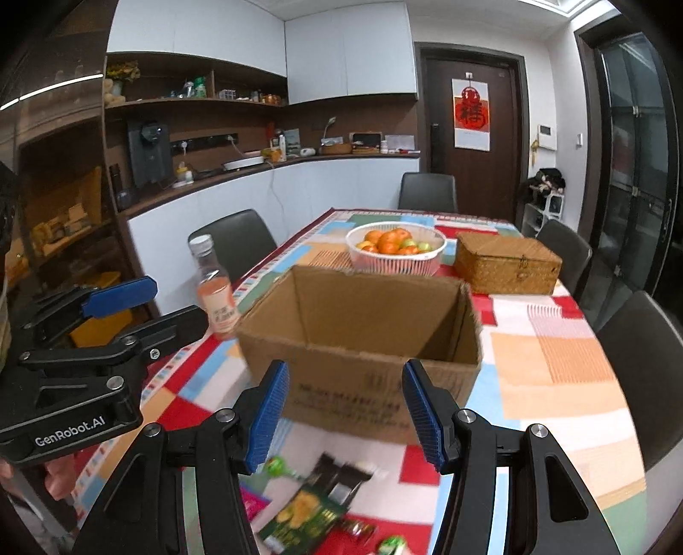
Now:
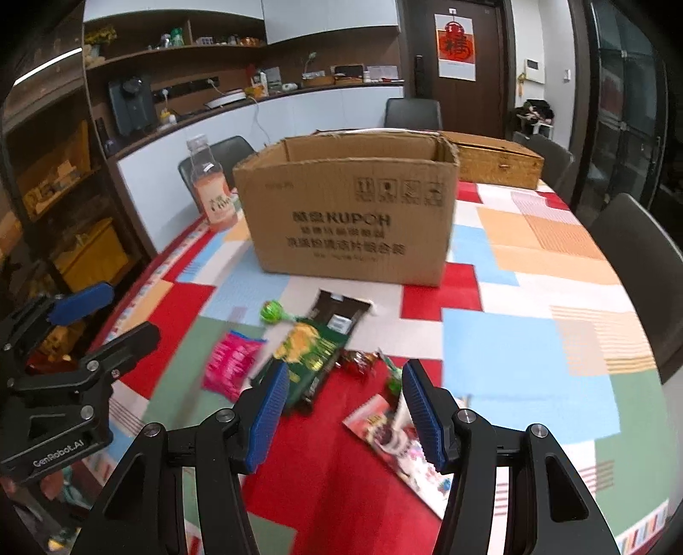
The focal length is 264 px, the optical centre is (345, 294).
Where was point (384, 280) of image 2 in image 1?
[389, 440]
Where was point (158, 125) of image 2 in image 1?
[173, 181]
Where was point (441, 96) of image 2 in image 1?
[455, 168]
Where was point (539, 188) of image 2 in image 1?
[555, 292]
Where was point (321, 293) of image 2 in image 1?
[324, 456]
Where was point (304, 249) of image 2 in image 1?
[309, 410]
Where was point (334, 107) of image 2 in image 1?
[350, 178]
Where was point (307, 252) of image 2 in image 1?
[312, 412]
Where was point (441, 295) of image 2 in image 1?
hidden
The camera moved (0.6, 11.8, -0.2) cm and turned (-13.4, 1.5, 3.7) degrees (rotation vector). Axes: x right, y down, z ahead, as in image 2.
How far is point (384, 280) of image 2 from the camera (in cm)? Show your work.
Same point in image 1: (389, 440)
Lens distortion: too large to triangulate
Depth ≈ 30.7 cm
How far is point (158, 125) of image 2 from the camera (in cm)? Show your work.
Same point in image 1: (173, 181)
Lens distortion: too large to triangulate
Depth ≈ 96.6 cm
